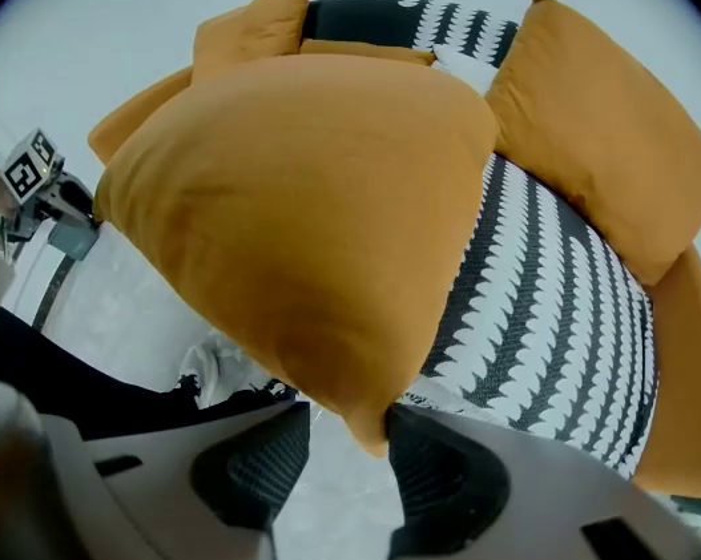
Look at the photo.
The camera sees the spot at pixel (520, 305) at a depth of 16.7 centimeters.
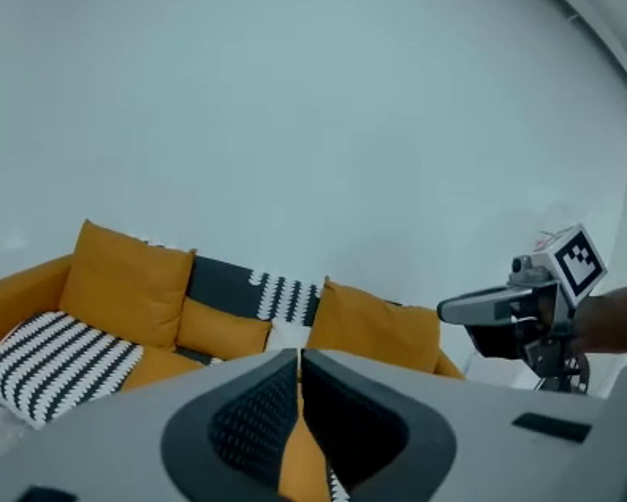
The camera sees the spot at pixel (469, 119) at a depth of 86.3 centimeters.
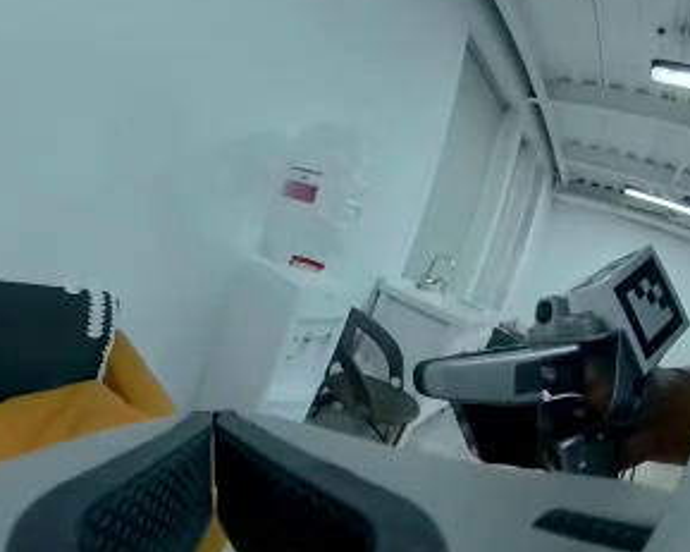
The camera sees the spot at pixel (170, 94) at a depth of 81.3 centimeters.
